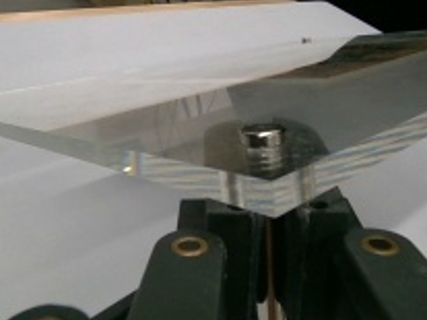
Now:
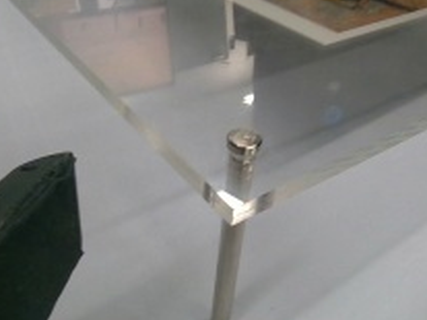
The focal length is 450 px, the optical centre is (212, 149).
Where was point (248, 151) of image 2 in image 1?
moved
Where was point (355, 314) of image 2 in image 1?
out of view
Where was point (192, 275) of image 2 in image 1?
out of view
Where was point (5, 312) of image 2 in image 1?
on the gripper
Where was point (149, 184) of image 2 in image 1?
out of view
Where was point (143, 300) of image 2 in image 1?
out of view
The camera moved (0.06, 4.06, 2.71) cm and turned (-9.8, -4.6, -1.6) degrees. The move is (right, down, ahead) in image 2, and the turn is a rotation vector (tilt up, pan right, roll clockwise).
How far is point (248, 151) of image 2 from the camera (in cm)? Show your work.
Same point in image 1: it moved, so can't triangulate
Estimated depth: about 10.1 cm
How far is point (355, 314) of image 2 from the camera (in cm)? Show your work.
Same point in image 1: out of view, so can't triangulate
Estimated depth: about 15.1 cm
